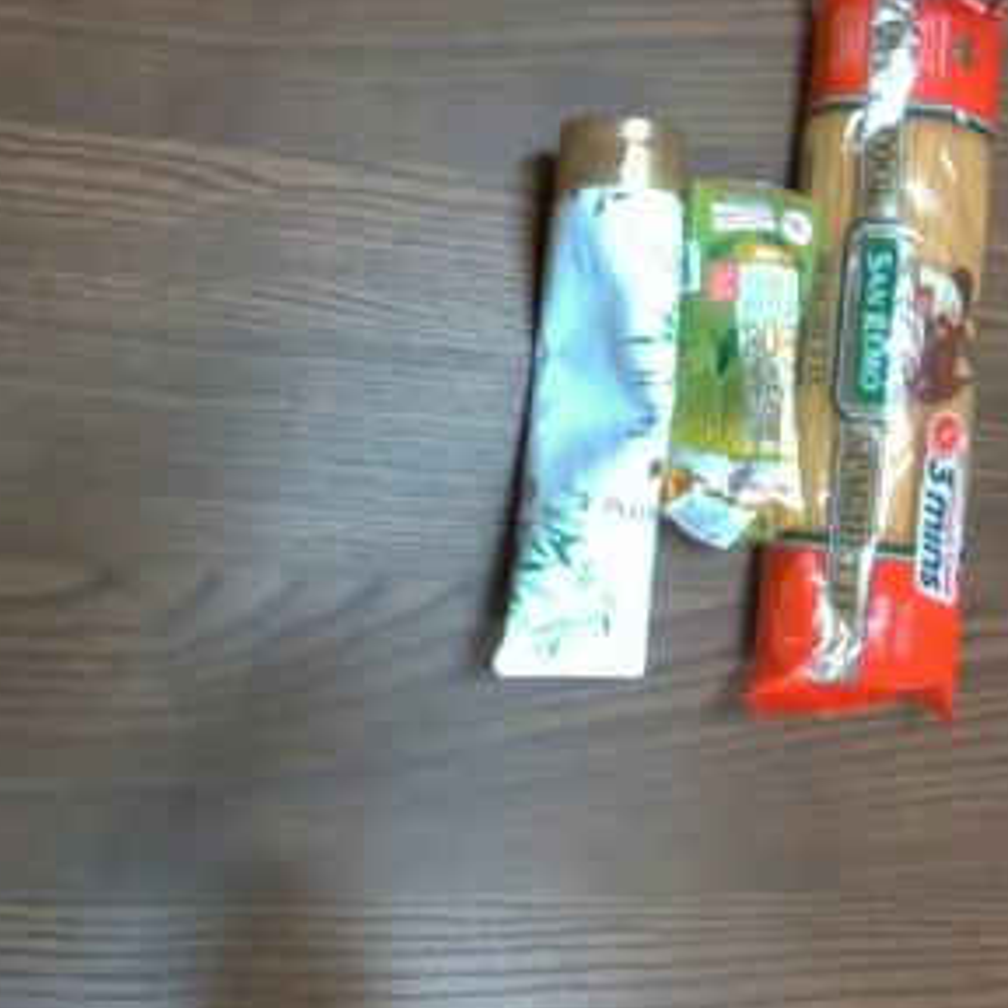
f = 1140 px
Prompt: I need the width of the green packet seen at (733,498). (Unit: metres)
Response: 0.044 m.

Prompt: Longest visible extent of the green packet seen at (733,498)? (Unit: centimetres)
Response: 13.8 cm.

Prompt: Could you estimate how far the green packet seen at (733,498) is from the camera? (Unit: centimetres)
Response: 42.8 cm.

